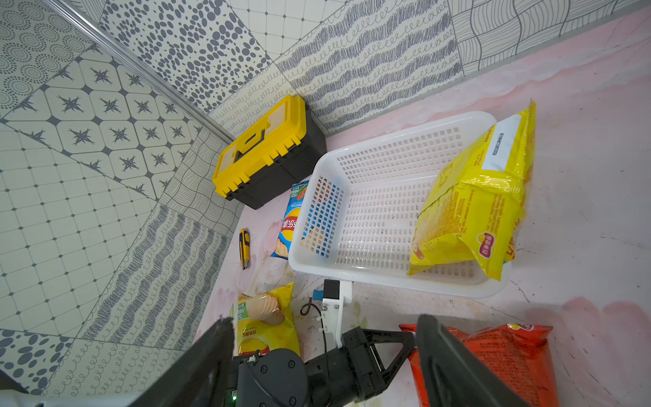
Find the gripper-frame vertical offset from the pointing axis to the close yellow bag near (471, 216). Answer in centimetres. down 2.6 cm
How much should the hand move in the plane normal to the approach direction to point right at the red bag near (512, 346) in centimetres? right 20.9 cm, down 16.2 cm
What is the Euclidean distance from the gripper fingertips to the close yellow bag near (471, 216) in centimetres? 19.6 cm
